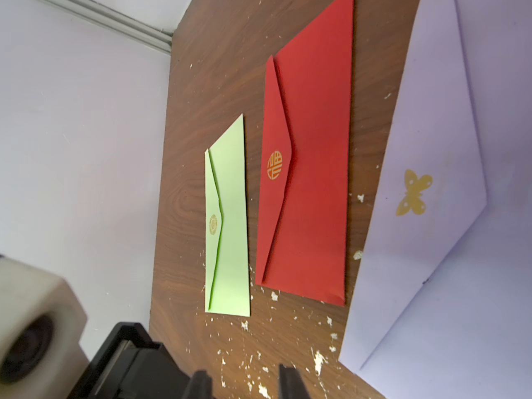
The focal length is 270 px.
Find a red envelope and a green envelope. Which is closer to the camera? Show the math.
Red envelope: at (312, 171), depth ≈ 25.4 cm
Green envelope: at (229, 236), depth ≈ 38.5 cm
Depths: 25.4 < 38.5
Closer to the camera: red envelope
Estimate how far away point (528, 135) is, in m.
0.13
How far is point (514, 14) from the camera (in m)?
0.14
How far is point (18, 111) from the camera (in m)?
0.59
